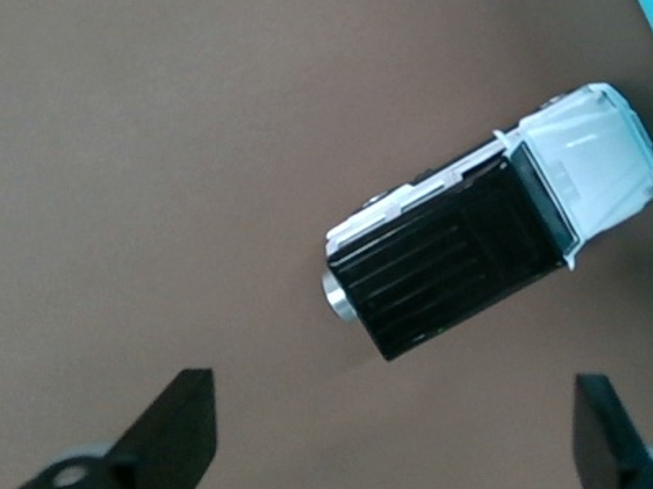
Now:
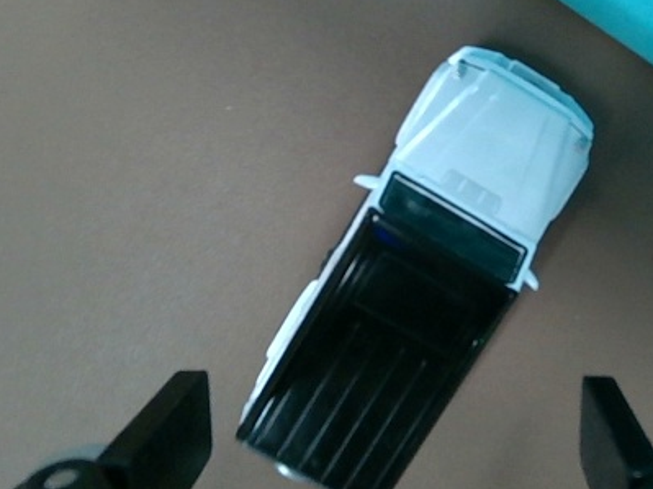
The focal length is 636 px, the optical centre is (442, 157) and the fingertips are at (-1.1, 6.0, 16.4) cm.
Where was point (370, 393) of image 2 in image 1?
[436, 277]
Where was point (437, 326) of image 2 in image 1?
[506, 256]
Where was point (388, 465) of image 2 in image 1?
[418, 330]
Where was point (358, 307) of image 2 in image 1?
[462, 216]
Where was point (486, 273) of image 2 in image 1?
[552, 240]
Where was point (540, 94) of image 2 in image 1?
[642, 142]
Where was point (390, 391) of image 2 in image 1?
[448, 283]
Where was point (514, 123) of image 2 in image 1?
[616, 153]
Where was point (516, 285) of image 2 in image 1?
[566, 258]
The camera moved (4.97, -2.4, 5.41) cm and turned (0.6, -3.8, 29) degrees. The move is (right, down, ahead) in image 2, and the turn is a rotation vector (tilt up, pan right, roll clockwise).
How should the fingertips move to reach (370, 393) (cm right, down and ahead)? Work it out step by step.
Same point in image 1: (436, 277)
Lens distortion: small
With the camera's turn undone = (436, 277) rotated by (-0.6, 3.8, -29) degrees = (538, 261)
Disparity in x = 538 − 370 = 168 px
Pixels from centre = 538 − 442 = 96 px
Depth = (focal length × move right − pixels from centre × move ahead) / disparity = (636 × 4.97 − 96 × 5.41) / 168 = (3160.92 − 519.36) / 168 = 2641.56 / 168 = 15.7 cm
Right of the camera = (x − centre x) × depth / focal length = (370 − 442) × 15.7 / 636 = -1.8 cm
Down from the camera = (y − centre y) × depth / focal length = (393 − 157) × 15.7 / 636 = 5.8 cm
Offset = (right, down, depth) − fingertips = (-1.8, 5.8, 15.7) − (-1.1, 6.0, 16.4) = (-0.7, -0.2, -0.7) cm
Between the fingers? yes
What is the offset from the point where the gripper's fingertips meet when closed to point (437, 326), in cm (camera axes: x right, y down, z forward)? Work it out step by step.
Same point in image 1: (506, 256)
Lens distortion: small
With the camera's turn undone = (506, 256) rotated by (-0.6, 3.8, -29) degrees = (590, 209)
Disparity in x = 590 − 437 = 153 px
Pixels from centre = 590 − 442 = 148 px
Depth = (focal length × move right − pixels from centre × move ahead) / disparity = (636 × 4.97 − 148 × 5.41) / 153 = (3160.92 − 800.68) / 153 = 2360.24 / 153 = 15.4 cm
Right of the camera = (x − centre x) × depth / focal length = (437 − 442) × 15.4 / 636 = -0.1 cm
Down from the camera = (y − centre y) × depth / focal length = (326 − 157) × 15.4 / 636 = 4.1 cm
Offset = (right, down, depth) − fingertips = (-0.1, 4.1, 15.4) − (-1.1, 6.0, 16.4) = (1.0, -1.9, -1.0) cm
Between the fingers? no
